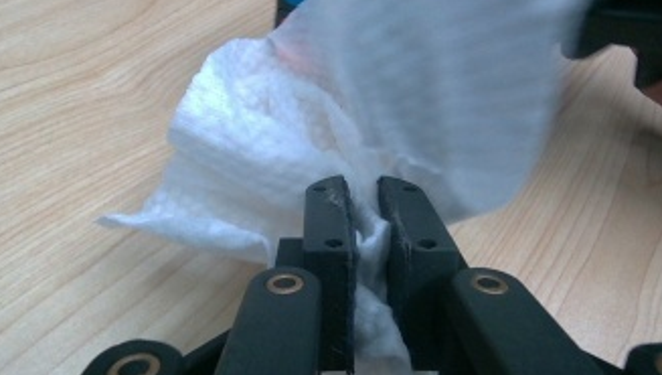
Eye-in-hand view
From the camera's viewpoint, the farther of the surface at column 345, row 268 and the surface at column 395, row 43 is the surface at column 395, row 43.
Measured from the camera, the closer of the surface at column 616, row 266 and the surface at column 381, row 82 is the surface at column 381, row 82.
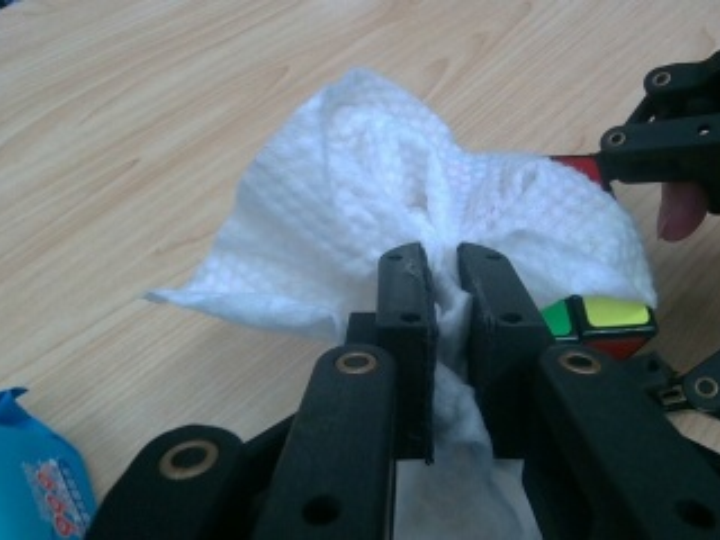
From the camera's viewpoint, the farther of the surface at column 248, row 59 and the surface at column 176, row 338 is the surface at column 248, row 59.
